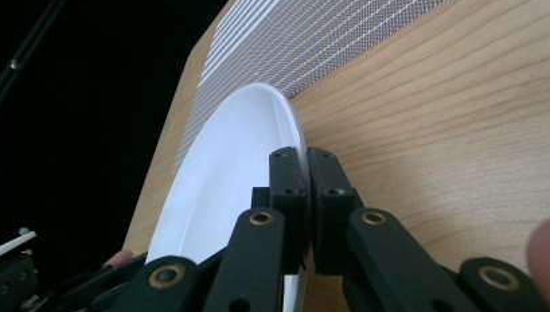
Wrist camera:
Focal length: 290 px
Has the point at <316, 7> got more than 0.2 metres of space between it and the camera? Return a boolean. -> true
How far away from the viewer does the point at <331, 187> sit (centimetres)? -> About 7.7 centimetres.
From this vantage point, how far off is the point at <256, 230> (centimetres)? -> Somewhere near 6.5 centimetres.
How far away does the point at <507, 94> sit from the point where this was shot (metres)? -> Roughly 0.099 metres from the viewpoint.
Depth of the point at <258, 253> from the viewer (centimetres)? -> About 5.8 centimetres from the camera.
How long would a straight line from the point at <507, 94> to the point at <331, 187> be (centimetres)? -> Roughly 7.4 centimetres in a straight line.
